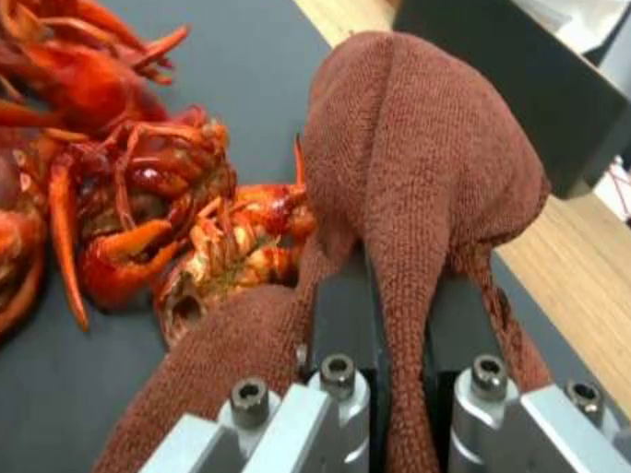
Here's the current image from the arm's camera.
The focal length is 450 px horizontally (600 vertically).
How much is the distance from the rust-red towel at pixel (x=423, y=148) to the spot at (x=582, y=166)? Reply in plain English. Roughly 12.9 inches in a straight line.
Nearer to camera: the spot at (x=466, y=254), or the spot at (x=605, y=372)? Reply in plain English. the spot at (x=466, y=254)
The spot at (x=570, y=249) or the spot at (x=400, y=88), farther from camera? Reply in plain English. The spot at (x=570, y=249) is the farther one.
Measure how far the spot at (x=199, y=50) and the spot at (x=605, y=372) are from each other. Reply in plain English. My estimate is 10.5 inches.
How far away from the viewer does the rust-red towel at pixel (x=423, y=148) sit? Reply in plain English. Estimated at 4.9 inches.
